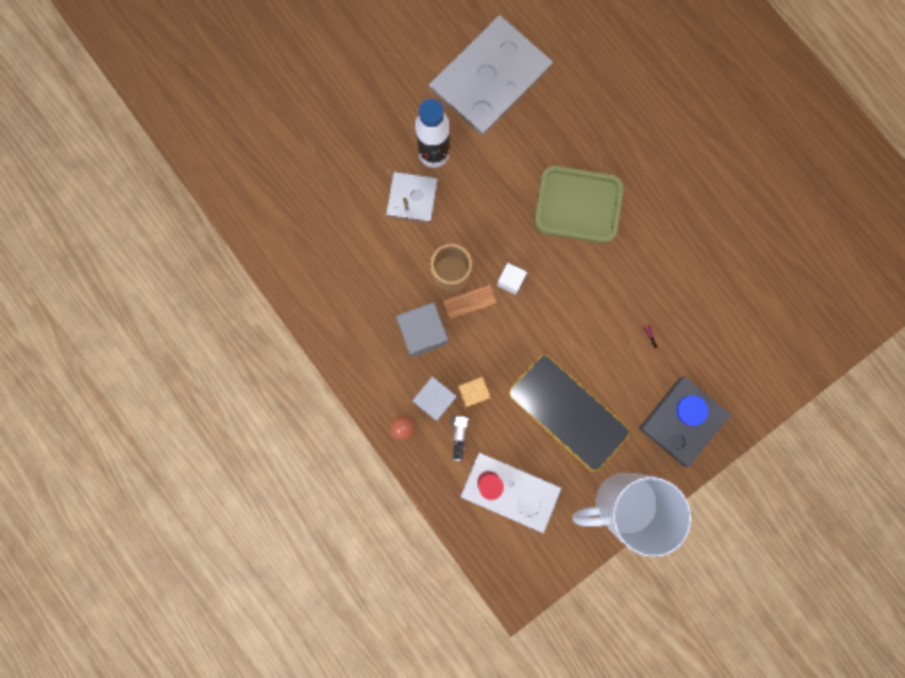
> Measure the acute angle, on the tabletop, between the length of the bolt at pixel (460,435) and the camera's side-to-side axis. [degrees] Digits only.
84
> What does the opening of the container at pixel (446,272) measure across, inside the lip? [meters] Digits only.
0.045
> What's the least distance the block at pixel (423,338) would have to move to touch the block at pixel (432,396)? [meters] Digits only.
0.036
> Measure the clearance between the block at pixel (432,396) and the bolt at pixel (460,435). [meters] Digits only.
0.010
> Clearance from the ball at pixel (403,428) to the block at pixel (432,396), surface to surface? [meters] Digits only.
0.020
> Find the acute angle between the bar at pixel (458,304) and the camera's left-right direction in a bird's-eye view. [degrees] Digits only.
19
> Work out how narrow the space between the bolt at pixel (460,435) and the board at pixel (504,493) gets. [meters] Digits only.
0.015
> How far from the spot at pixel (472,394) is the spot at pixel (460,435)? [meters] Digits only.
0.078
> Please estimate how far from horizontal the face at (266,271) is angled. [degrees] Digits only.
0
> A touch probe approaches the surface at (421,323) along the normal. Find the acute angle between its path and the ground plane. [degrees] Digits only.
90
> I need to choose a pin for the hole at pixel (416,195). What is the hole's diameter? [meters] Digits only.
0.018
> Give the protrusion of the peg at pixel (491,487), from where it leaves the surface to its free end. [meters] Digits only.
0.052
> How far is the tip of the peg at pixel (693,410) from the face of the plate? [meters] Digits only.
0.007
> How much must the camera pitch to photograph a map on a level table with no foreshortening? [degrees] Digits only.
7
